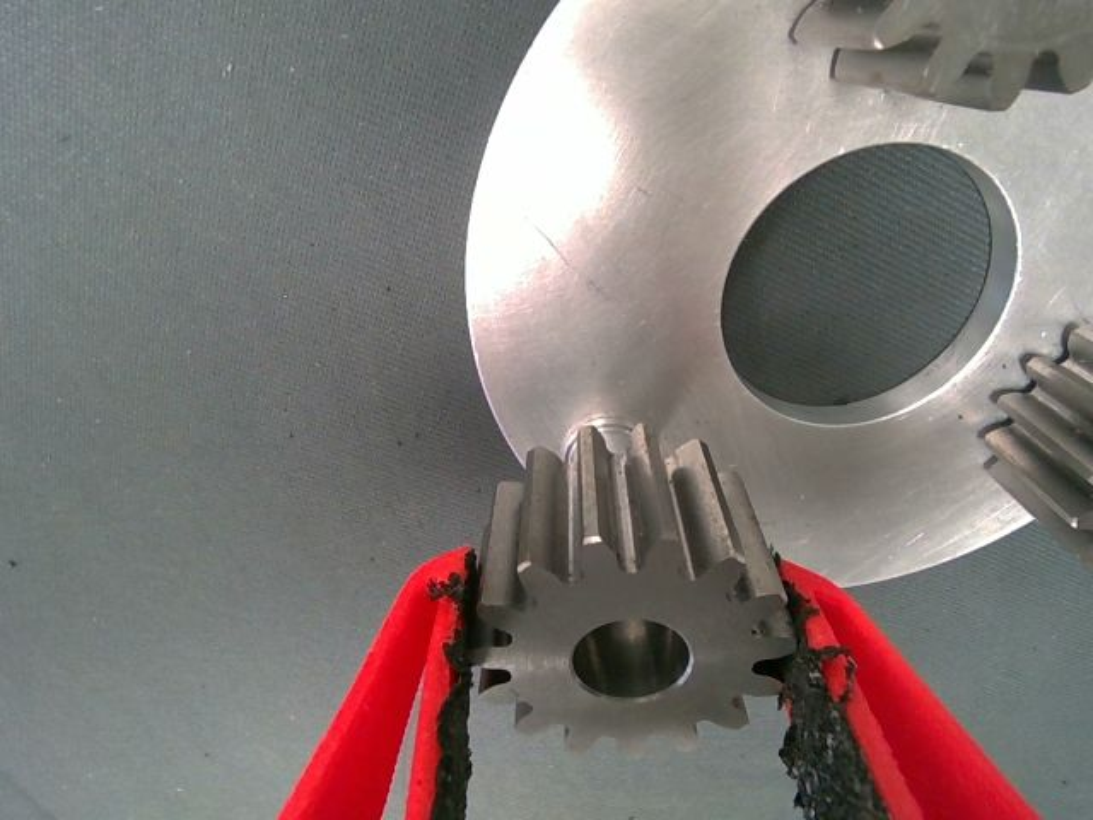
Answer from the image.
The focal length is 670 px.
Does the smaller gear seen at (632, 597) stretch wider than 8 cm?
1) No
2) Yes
1
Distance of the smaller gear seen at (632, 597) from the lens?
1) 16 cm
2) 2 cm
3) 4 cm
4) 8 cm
4
